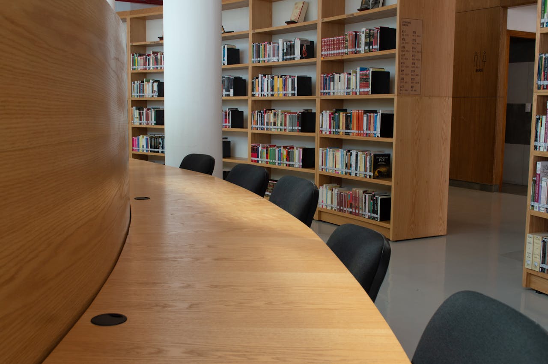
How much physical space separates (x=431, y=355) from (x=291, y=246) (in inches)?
30.1

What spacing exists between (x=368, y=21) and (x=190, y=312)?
5123 millimetres

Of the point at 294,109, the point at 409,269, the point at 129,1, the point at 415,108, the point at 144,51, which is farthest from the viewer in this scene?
the point at 129,1

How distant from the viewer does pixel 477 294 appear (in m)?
1.03

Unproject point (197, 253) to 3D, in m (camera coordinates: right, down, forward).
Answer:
(-0.23, 0.21, 1.67)

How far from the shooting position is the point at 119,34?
1588mm

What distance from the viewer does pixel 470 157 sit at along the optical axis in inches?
340

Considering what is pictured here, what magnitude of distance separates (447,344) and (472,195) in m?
7.45

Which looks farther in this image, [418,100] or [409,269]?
[418,100]

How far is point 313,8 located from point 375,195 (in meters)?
2.37

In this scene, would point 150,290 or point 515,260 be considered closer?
point 150,290

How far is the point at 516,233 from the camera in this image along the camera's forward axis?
564cm

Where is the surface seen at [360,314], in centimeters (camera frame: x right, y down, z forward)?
(18, 28, 117)

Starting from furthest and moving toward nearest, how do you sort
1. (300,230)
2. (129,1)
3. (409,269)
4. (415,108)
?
(129,1), (415,108), (409,269), (300,230)

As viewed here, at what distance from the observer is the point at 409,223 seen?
521 cm

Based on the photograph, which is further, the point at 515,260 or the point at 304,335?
the point at 515,260

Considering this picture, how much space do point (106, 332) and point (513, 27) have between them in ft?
28.2

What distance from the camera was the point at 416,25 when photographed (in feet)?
16.4

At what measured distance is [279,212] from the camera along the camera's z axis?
2.39 m

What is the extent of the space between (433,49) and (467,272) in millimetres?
2112

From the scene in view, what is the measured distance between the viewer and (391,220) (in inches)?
201

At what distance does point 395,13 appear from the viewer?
5.28m

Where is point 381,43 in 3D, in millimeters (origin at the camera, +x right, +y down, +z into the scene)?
(1002, -1292, 5238)
